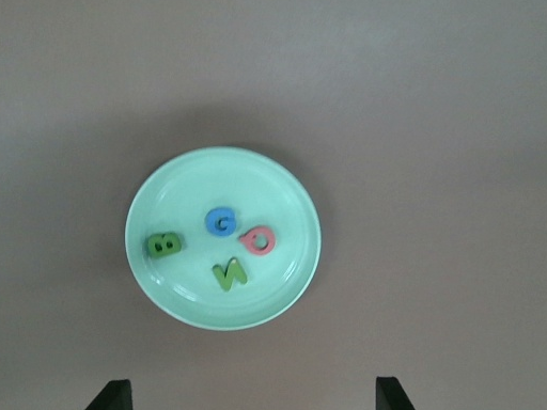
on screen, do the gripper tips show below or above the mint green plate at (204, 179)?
below
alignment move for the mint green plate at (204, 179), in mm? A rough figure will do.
65 mm to the left and 86 mm up
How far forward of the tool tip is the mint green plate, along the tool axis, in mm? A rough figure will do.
around 269 mm
